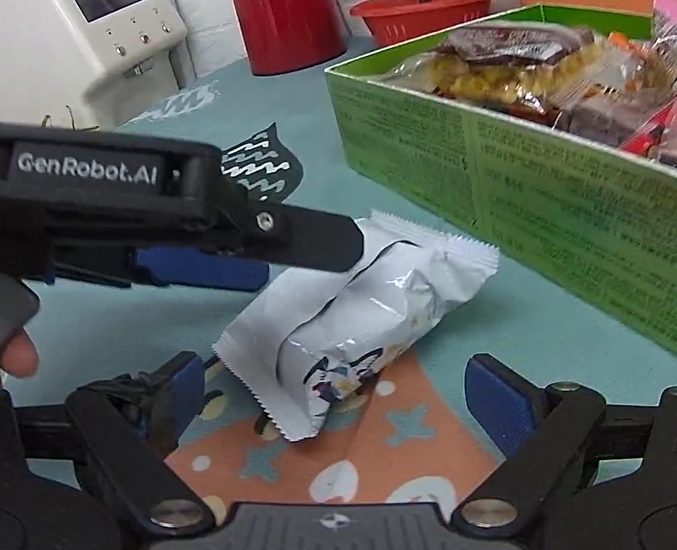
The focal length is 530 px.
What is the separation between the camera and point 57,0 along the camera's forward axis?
0.60 metres

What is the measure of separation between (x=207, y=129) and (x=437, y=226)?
324mm

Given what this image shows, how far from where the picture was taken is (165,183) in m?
0.12

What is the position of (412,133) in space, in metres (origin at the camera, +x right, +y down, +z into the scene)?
(0.037, -0.069, 0.255)

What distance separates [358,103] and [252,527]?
0.27 meters

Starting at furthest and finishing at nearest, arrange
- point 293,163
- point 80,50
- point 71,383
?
point 80,50 → point 293,163 → point 71,383

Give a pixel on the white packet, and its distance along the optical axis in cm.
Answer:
(370,308), 17.5 cm

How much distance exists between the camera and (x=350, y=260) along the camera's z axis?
165 mm

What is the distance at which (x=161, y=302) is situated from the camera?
0.27 meters

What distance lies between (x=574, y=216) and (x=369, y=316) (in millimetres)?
84

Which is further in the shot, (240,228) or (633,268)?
(633,268)

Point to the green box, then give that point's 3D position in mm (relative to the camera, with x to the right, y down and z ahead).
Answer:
(585, 201), at (87, -24, 172)

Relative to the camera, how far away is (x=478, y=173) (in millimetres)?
222

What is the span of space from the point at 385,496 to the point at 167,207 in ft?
0.35

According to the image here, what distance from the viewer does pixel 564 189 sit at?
0.18 metres

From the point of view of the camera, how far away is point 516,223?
21.6 cm

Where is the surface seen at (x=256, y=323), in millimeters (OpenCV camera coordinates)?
(-28, 17, 183)

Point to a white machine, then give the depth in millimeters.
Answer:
[73, 31], 624 millimeters

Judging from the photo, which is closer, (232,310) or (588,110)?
(588,110)

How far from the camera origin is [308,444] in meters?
0.18
